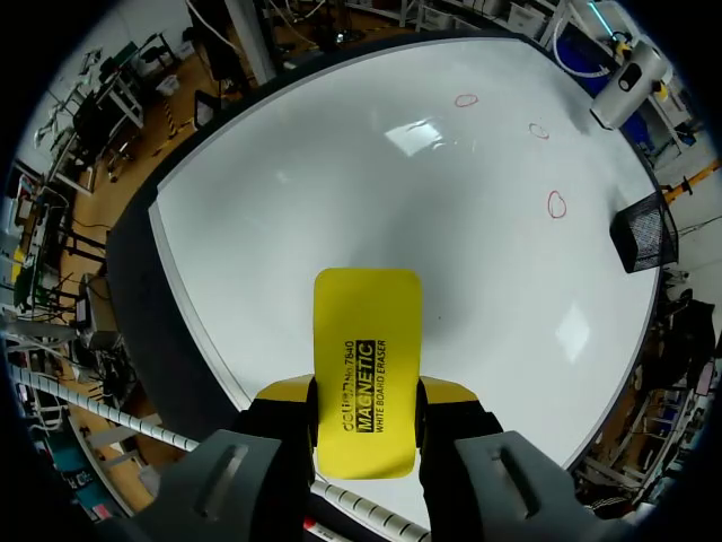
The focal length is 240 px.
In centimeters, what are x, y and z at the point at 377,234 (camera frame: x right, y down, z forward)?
(0.8, -3.2, 18.0)

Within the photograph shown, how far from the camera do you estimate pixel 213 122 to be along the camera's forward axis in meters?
0.212

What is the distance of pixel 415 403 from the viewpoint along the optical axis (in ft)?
0.289

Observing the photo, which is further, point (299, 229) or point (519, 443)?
point (299, 229)

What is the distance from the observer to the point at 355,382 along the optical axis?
0.294ft

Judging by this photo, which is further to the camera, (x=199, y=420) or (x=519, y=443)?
(x=199, y=420)

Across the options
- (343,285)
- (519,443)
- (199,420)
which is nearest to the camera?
(519,443)

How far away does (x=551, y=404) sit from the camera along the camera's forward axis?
6.05 inches

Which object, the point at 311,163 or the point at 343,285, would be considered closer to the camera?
the point at 343,285

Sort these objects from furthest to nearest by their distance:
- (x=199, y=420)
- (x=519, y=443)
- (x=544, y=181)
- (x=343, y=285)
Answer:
(x=544, y=181) > (x=199, y=420) > (x=343, y=285) > (x=519, y=443)

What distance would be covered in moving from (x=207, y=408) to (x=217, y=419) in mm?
14

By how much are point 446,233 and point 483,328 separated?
0.081 m

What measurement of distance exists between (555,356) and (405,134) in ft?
0.838

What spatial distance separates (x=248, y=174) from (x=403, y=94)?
189 millimetres

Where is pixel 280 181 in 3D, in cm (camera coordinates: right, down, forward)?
(-7.7, -8.4, 19.0)

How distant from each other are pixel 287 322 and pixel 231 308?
2.02 inches

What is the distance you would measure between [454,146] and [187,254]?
0.277 metres

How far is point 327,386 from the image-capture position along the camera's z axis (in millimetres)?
89

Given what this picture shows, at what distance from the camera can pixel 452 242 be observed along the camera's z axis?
17.9 centimetres

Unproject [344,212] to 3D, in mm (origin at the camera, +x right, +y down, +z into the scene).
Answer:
(-18, -50, 184)

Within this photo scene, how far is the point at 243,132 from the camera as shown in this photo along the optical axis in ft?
0.665

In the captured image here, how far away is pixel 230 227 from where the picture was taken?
0.183 metres

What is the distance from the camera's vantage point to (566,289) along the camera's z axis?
17.2cm
